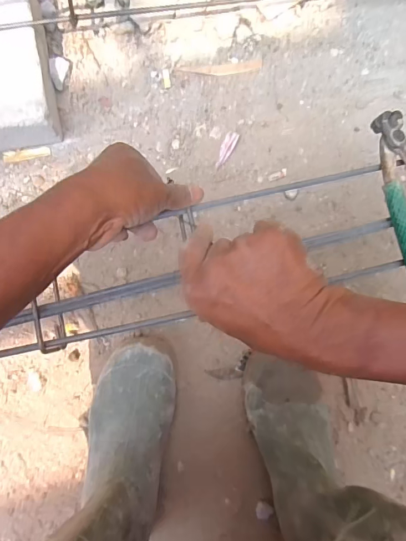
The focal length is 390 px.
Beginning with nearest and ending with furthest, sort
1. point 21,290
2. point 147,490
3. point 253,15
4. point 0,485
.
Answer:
point 21,290 < point 147,490 < point 0,485 < point 253,15

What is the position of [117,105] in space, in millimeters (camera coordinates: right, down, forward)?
(-121, -233, 557)

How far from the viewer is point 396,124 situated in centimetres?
39.0

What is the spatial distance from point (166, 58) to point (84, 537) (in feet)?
1.876

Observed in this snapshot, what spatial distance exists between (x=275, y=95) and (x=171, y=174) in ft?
0.634

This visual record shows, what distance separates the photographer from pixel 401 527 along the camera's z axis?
0.987 ft

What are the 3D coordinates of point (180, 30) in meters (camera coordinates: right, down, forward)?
(-0.032, -0.343, 0.564)

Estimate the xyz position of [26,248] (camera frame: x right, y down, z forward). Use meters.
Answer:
(-0.106, -0.013, 0.237)

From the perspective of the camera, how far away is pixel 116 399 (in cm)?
48.9

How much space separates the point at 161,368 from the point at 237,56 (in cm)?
45.3

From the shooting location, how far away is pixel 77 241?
27.1cm

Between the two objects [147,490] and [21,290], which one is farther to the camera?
[147,490]

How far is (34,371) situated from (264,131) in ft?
1.517

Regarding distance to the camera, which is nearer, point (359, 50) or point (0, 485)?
point (0, 485)

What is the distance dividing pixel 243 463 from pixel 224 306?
14.26 inches

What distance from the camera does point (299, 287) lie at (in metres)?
0.258

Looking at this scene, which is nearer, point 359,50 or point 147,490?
point 147,490

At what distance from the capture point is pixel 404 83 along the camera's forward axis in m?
0.582

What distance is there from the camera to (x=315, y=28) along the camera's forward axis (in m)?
0.579

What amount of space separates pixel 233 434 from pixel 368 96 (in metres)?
0.521

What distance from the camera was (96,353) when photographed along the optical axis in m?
0.532

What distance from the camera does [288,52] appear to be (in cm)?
57.9

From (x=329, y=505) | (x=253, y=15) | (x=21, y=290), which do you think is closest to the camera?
(x=21, y=290)
